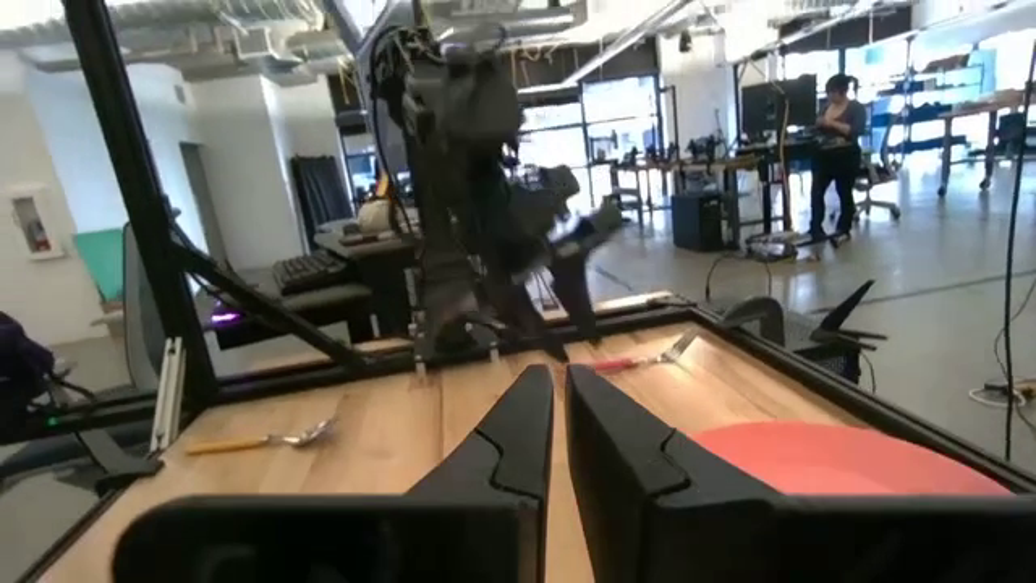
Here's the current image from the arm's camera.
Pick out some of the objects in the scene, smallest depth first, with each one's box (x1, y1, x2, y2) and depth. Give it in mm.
1. red plate: [693, 423, 1010, 496]; 437 mm
2. spoon with wooden handle: [186, 418, 333, 455]; 597 mm
3. black keyboard: [274, 253, 348, 296]; 1138 mm
4. black computer monitor: [741, 76, 817, 136]; 3789 mm

